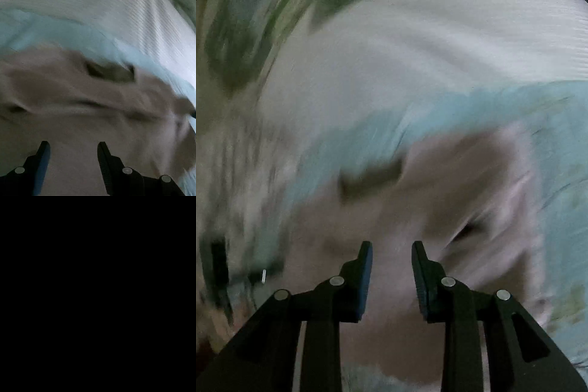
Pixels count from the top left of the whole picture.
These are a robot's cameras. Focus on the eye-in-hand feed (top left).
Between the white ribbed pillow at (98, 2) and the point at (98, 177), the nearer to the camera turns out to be the point at (98, 177).
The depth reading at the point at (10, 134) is 0.112 m.
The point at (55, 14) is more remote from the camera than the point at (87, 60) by 0.072 m.
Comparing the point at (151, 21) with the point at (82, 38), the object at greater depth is the point at (151, 21).
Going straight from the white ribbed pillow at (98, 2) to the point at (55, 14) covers 0.132 m.
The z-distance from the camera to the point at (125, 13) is 0.352 m.
